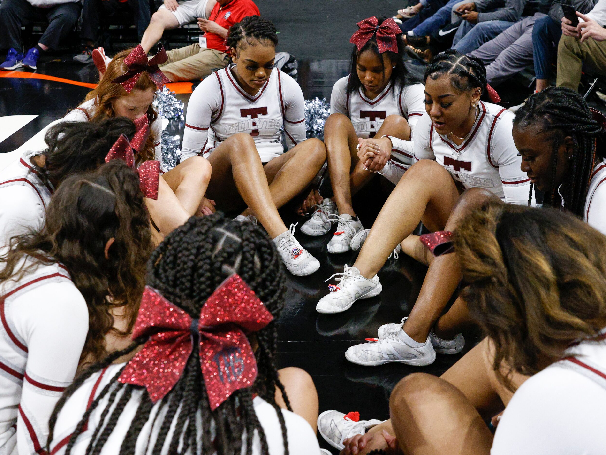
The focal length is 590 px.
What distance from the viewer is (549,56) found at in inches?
173

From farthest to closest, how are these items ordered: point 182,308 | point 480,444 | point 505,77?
point 505,77 > point 480,444 > point 182,308

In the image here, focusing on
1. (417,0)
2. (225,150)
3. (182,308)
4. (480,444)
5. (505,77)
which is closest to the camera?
(182,308)

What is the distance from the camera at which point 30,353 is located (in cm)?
123

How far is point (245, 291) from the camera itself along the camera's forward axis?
3.31 ft

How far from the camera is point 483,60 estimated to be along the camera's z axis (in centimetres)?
512

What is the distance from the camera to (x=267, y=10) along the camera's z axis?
8.77m

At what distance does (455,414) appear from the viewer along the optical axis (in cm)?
137

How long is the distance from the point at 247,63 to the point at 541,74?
8.48 feet

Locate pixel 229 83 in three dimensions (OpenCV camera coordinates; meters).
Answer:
(-0.37, -0.73, 2.98)

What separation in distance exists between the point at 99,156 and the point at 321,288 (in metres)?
1.12

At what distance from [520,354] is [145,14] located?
6.18 metres

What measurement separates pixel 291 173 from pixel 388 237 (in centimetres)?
78

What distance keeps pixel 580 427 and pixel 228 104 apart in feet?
7.84

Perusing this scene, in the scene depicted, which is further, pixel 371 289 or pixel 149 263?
pixel 371 289

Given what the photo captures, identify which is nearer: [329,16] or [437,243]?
[437,243]

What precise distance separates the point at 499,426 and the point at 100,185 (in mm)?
1036

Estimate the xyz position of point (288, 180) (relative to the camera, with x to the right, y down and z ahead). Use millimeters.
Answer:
(-71, -236, 2965)

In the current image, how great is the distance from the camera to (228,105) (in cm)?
301

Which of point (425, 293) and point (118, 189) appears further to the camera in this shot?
point (425, 293)

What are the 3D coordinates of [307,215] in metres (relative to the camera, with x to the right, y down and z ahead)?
(0.02, -0.06, 3.15)

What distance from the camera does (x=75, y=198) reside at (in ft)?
4.55

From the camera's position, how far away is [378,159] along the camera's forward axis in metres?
2.63
